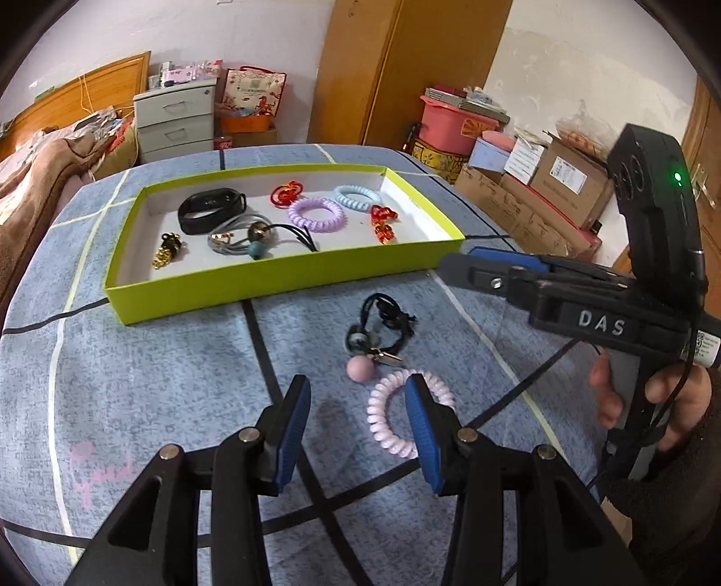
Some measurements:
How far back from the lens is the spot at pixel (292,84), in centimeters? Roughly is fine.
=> 125
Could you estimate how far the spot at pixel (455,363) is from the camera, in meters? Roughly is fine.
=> 0.18
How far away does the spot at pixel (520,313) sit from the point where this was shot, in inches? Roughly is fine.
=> 9
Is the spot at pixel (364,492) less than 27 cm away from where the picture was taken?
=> yes
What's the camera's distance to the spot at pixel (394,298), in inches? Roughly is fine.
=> 8
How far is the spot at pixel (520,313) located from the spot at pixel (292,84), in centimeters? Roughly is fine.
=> 182
